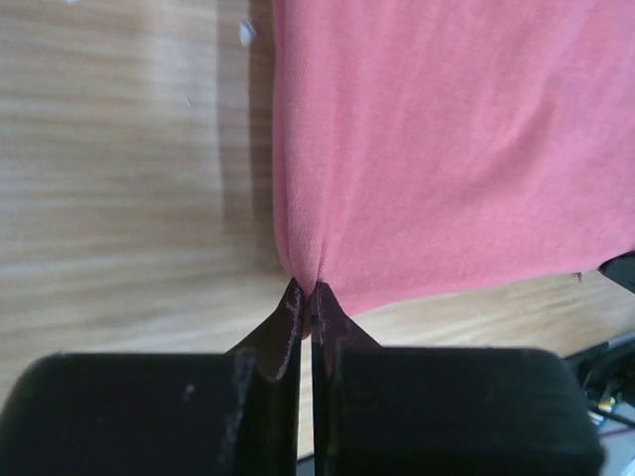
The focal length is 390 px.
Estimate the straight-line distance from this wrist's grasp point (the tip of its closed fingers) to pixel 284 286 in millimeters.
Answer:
22

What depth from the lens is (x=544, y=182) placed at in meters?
0.21

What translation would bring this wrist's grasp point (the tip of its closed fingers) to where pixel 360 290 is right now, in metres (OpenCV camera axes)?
(0.023, 0.005, 0.033)

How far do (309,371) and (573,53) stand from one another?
0.666 ft

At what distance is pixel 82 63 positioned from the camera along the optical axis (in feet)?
0.35

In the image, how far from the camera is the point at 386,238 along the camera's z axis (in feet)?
0.58

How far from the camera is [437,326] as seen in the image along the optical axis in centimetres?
23.5

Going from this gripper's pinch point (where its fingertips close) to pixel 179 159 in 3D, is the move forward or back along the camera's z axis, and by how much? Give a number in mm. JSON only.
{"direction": "back", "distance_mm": 21}

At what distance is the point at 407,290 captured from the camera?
0.20 meters

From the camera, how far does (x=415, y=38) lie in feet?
0.48

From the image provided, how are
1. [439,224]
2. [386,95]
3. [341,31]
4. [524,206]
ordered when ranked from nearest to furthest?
[341,31], [386,95], [439,224], [524,206]

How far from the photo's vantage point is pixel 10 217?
0.368ft

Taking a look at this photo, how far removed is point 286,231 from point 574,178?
17.9 cm

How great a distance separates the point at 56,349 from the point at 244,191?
0.279 feet

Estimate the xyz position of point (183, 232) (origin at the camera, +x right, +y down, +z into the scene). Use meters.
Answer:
(-0.048, -0.003, 0.138)

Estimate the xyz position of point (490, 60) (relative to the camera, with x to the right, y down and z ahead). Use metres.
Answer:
(0.073, -0.077, 0.165)

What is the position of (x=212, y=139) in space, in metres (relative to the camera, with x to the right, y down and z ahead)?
(-0.035, -0.034, 0.130)

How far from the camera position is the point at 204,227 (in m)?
0.14

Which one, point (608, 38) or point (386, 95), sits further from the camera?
point (608, 38)

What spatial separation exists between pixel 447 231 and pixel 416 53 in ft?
0.28

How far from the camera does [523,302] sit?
0.903ft

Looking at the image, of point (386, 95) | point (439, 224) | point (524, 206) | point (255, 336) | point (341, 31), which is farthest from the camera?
point (524, 206)

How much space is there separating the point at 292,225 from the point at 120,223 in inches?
2.28

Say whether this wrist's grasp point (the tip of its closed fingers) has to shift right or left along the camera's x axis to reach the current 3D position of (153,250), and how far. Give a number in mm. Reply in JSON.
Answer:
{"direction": "left", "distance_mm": 54}

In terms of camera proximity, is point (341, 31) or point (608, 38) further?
point (608, 38)

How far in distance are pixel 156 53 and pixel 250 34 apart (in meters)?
0.03

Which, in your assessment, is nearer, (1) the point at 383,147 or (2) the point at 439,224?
(1) the point at 383,147
